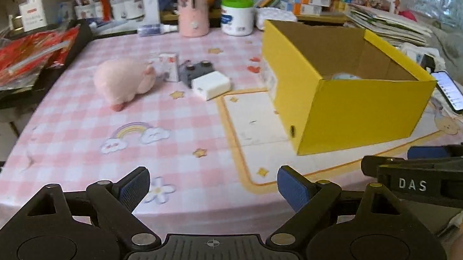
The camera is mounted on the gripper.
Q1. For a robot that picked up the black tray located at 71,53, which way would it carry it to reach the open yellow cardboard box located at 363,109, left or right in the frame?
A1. Right.

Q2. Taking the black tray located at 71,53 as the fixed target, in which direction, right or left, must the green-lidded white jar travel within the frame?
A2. Left.

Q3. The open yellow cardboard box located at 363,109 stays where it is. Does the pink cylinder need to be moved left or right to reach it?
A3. Right.

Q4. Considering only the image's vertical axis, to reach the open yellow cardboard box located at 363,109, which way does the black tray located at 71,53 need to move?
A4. Down.

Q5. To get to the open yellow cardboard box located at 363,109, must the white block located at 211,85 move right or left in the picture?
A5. Right.

